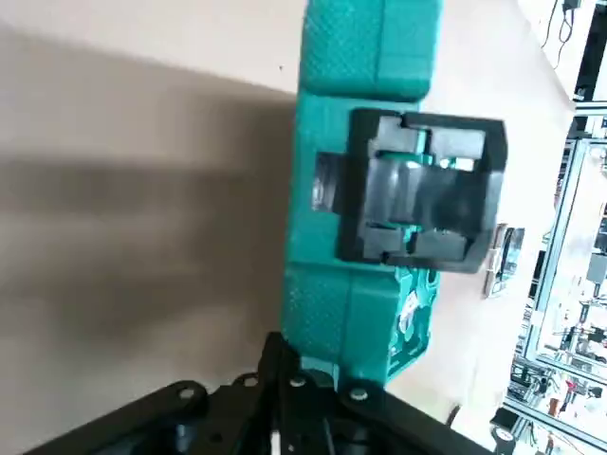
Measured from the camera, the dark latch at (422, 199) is 11.4 centimetres away.
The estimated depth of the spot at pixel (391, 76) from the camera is 11.2 centimetres.
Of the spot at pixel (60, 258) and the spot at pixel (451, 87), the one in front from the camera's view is the spot at pixel (60, 258).
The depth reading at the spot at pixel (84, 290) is 22.6 centimetres.
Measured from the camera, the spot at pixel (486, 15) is 59.3 centimetres away.
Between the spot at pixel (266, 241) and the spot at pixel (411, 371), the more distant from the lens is the spot at pixel (411, 371).
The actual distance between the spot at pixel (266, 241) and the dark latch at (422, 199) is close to 22.9 centimetres.
